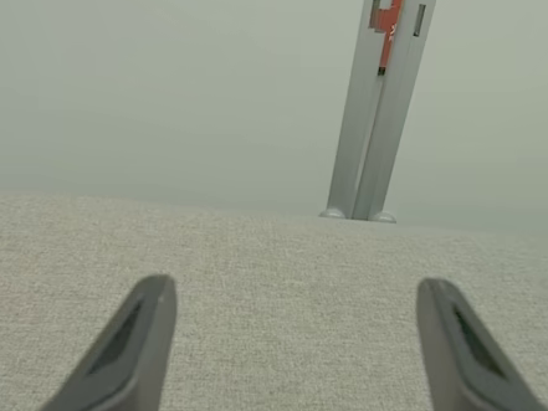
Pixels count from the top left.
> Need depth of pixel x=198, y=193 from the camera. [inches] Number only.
30.5
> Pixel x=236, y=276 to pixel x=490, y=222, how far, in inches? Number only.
21.9
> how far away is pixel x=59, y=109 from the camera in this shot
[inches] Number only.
28.5
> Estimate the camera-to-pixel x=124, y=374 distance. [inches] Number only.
3.1
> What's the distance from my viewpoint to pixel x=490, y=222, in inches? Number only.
32.4
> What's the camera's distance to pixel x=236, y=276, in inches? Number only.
14.4
